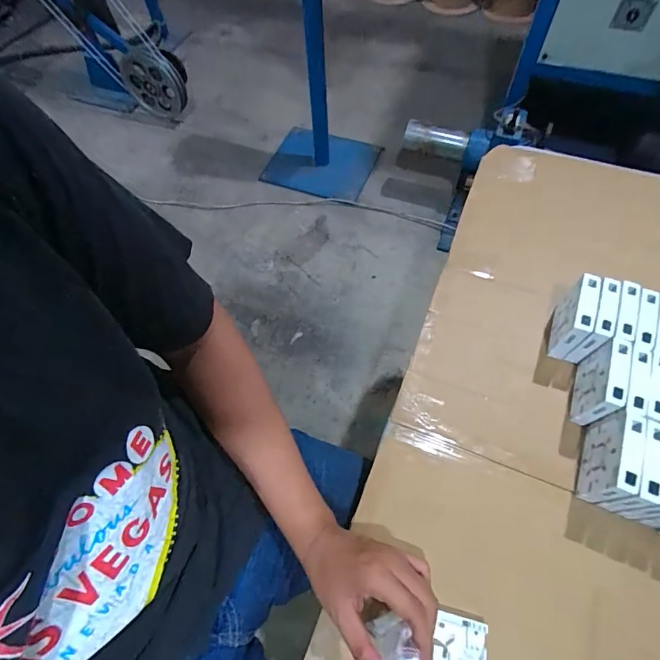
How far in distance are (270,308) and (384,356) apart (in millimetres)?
459

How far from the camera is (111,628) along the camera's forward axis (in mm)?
293

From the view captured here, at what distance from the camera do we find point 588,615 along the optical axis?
0.444 m

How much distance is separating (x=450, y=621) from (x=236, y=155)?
1.899 meters

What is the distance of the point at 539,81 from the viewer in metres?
1.466

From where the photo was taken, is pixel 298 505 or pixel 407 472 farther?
pixel 407 472

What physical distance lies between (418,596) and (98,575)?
0.890ft

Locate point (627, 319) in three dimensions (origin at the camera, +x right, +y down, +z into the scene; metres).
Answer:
(0.359, -0.013, 0.497)

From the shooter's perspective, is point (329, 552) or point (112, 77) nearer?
point (329, 552)

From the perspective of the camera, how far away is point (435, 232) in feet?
5.375

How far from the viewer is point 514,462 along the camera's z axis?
510 mm

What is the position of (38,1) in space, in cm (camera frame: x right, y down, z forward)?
(-124.7, -140.5, 175.9)

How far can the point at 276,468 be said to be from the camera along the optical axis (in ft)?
1.446

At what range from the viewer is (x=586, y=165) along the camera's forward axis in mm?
730

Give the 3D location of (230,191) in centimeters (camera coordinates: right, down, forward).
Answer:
(-44.2, -61.6, 183.1)

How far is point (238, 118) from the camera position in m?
2.228

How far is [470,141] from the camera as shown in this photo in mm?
1476

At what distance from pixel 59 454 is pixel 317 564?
0.922 feet

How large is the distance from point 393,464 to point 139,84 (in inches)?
84.55

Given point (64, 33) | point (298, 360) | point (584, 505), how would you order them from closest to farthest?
point (584, 505) < point (298, 360) < point (64, 33)

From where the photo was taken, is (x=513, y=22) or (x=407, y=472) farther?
(x=513, y=22)

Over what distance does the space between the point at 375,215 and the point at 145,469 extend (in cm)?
156.7

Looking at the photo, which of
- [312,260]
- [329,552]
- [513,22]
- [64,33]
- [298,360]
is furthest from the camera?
[513,22]
